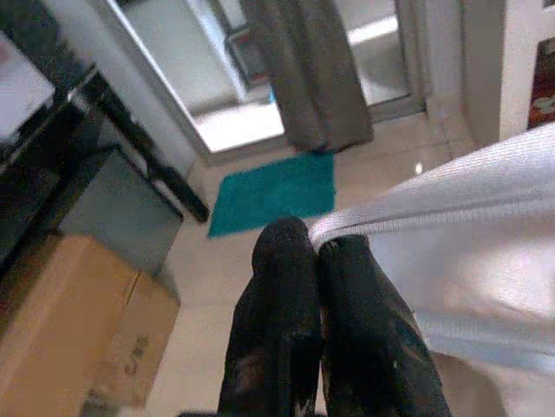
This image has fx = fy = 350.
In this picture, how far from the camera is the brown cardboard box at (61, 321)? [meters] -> 0.857
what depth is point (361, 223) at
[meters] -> 0.079
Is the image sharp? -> No, it looks soft and blurry, with bright glare near the door.
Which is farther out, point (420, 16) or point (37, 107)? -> point (420, 16)
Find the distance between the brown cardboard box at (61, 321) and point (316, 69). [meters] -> 0.973
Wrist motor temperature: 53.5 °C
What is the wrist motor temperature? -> The wrist motor temperature is 53.5 °C.
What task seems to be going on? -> Handling a piece of light fabric
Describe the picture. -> Two black gripper fingers are next to a light fabric with a ribbed edge, above a tiled floor with a teal mat, a cardboard box and a curtain by a glass door.
